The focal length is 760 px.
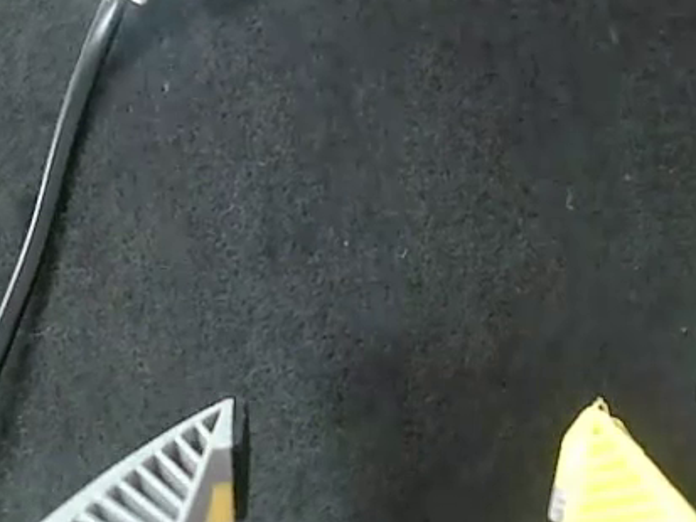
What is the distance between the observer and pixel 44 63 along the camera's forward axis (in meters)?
0.18

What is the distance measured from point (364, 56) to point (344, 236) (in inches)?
1.49

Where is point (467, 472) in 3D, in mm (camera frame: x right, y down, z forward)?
(22, 38, 140)

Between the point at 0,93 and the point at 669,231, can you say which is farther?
the point at 0,93

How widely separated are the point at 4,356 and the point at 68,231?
0.03m

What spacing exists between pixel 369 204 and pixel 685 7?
6.6 centimetres

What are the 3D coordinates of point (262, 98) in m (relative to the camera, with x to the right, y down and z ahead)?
(-0.019, -0.035, 0.166)

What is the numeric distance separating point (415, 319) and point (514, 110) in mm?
44

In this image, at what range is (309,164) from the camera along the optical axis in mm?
160

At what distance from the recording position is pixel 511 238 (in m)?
0.15

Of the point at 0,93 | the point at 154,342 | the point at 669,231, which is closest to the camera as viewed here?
the point at 669,231

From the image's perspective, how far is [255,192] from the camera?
162 mm

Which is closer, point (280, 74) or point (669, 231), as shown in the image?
point (669, 231)

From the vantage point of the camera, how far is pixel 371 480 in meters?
0.14

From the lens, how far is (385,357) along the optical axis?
5.83 inches

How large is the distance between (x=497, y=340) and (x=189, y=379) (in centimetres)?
6.3

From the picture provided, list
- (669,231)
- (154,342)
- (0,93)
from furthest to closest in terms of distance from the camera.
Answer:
(0,93) → (154,342) → (669,231)

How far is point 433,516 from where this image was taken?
140 millimetres

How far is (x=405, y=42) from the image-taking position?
0.16 m

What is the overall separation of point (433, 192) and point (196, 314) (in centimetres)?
5.5

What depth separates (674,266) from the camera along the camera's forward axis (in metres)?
0.14

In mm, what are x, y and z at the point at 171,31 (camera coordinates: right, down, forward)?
(-40, -52, 175)
